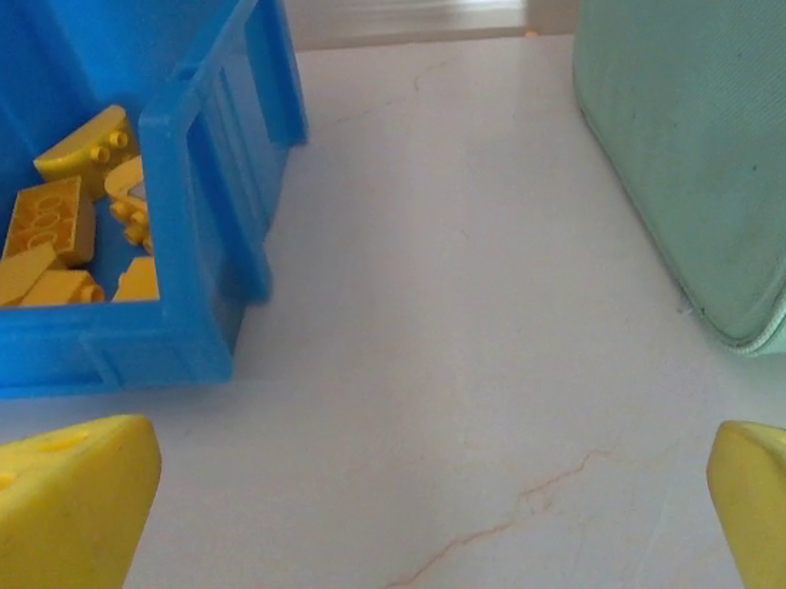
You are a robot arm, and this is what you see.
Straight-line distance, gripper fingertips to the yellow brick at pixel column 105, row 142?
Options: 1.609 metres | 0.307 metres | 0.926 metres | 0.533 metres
0.307 metres
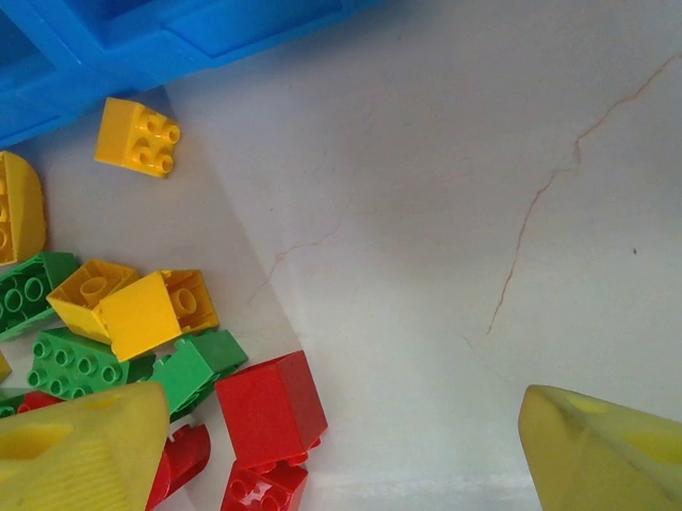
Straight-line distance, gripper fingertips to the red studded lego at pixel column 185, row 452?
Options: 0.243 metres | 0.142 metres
0.142 metres
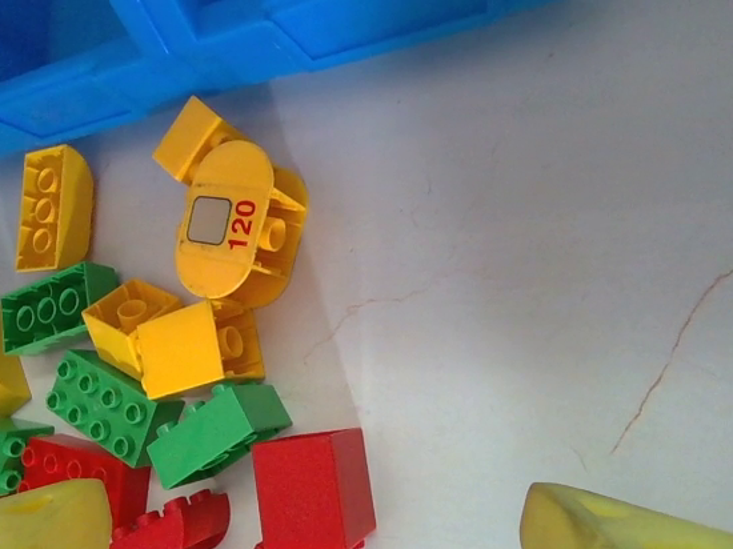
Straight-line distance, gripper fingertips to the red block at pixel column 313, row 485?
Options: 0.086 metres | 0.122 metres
0.086 metres
